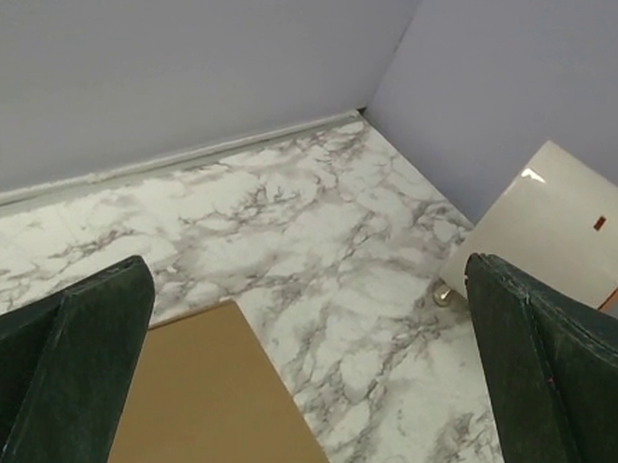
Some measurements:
- depth from camera for point (585, 371)
Report lengths in inches. Round it.
- 3in
- With point (284, 424) as zero, what's the depth of point (422, 20)? Report lengths in inches. Round it.
- 16in
- I want to know how far point (585, 371) is from point (398, 404). Report lengths in inches. Round it.
- 24in
- Where along the depth axis is point (398, 404), counting from the camera? Report lengths in inches. Round it.
- 26in
- Along the viewing direction, how far away is point (109, 158)? Report lengths in inches. Round it.
- 29in
- Identify whichever of point (347, 50) and point (71, 389) lies farther from the camera.
- point (347, 50)
- What distance is there between point (284, 424) and point (422, 20)? Report lengths in inches. Round it.
- 29in
